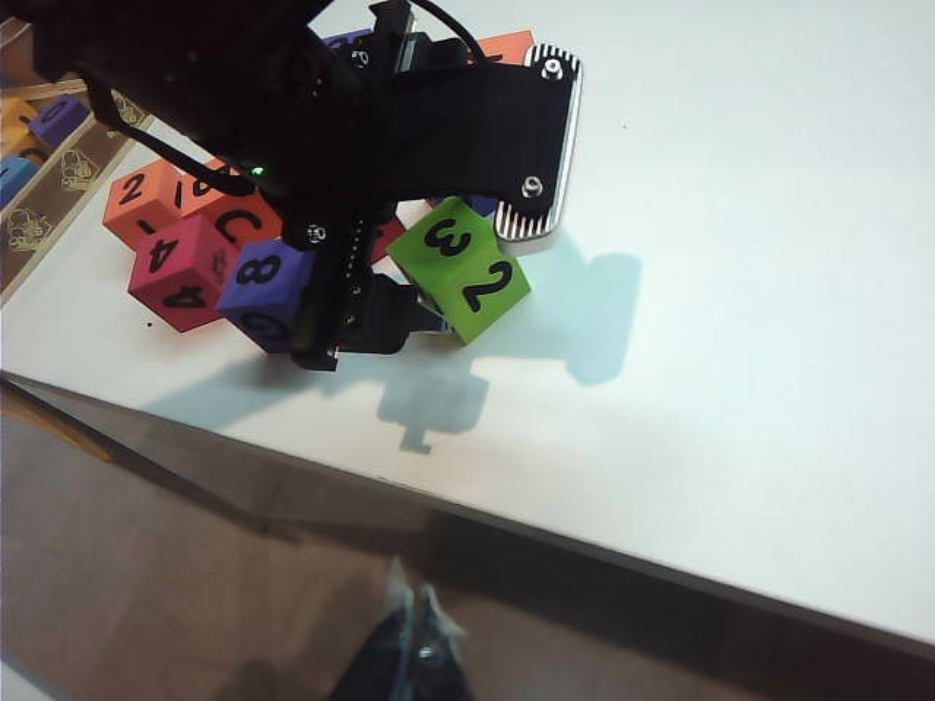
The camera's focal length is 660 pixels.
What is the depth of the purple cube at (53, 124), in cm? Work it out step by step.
Physical size: about 5.1 cm
Edge pixels: (39, 139), (78, 100)
Size in pixels = sqrt((78 - 39)^2 + (139 - 100)^2) = 55 px
Distance = focal length * physical size / size in pixels = 660 * 5.1 / 55 = 61.2 cm
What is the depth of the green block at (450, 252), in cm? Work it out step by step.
Physical size: about 6.7 cm
Edge pixels: (423, 219), (502, 313)
Size in pixels = sqrt((502 - 423)^2 + (313 - 219)^2) = 123 px
Distance = focal length * physical size / size in pixels = 660 * 6.7 / 123 = 36.0 cm
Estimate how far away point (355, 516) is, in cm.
123.6
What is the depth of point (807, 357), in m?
0.297
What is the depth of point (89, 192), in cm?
63.7
